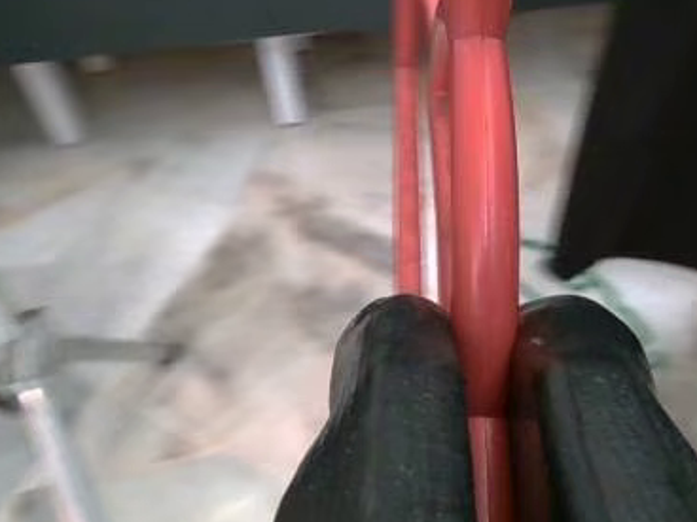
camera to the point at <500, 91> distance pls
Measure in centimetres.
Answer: 9.7 cm
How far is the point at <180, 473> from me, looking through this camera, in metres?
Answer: 0.883 m
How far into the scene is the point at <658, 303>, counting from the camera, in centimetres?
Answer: 95.0 cm
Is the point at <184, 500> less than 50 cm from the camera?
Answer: no
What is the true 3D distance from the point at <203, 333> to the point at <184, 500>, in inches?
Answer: 9.0 in
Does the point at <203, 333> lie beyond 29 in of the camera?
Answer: yes
